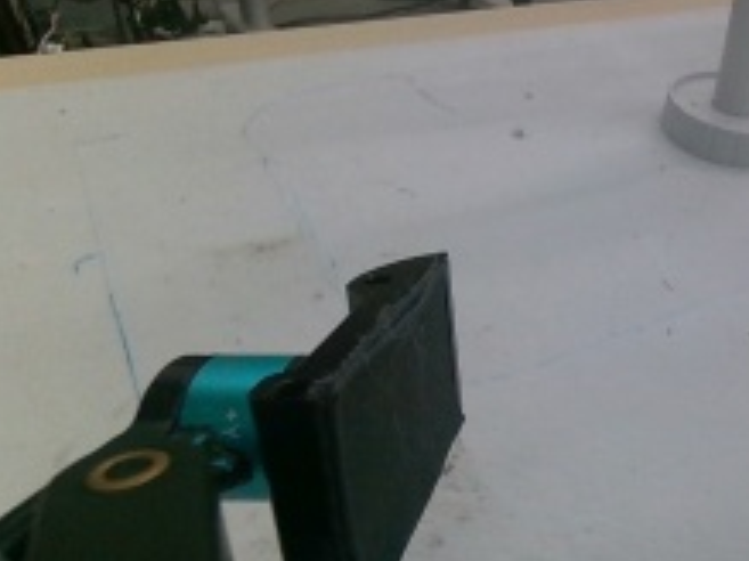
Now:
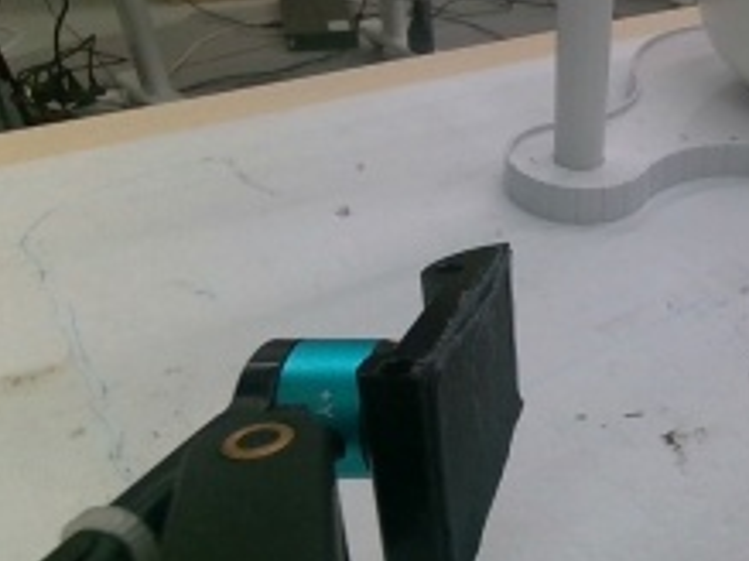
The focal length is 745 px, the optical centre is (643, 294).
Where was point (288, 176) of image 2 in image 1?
[465, 97]
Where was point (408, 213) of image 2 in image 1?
[577, 142]
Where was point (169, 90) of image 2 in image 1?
[267, 24]
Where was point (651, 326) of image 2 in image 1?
out of view
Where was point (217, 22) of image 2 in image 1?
out of view
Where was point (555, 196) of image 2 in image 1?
[717, 138]
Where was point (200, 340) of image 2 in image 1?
[408, 231]
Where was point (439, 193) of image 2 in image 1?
[603, 126]
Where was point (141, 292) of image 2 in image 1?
[351, 185]
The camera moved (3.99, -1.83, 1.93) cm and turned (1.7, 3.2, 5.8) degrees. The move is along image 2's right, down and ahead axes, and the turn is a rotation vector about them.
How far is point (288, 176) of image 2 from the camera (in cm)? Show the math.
Match in image 1: (465, 97)
Lens distortion: small
With the camera's turn undone = (465, 97) rotated by (-1.7, -3.2, -5.8) degrees = (404, 139)
Disparity in x = 404 − 288 = 116 px
Pixels from centre = 404 − 643 = -239 px
Depth = (focal length × move right − pixels from centre × move ahead) / disparity = (745 × 3.99 − (-239) × 1.93) / 116 = (2972.55 − (-461.27)) / 116 = 3433.82 / 116 = 29.6 cm
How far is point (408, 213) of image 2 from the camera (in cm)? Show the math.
Match in image 1: (577, 142)
Lens distortion: small
With the camera's turn undone = (577, 142) rotated by (-1.7, -3.2, -5.8) degrees = (521, 173)
Disparity in x = 521 − 408 = 113 px
Pixels from centre = 521 − 643 = -122 px
Depth = (focal length × move right − pixels from centre × move ahead) / disparity = (745 × 3.99 − (-122) × 1.93) / 113 = (2972.55 − (-235.46)) / 113 = 3208.01 / 113 = 28.4 cm
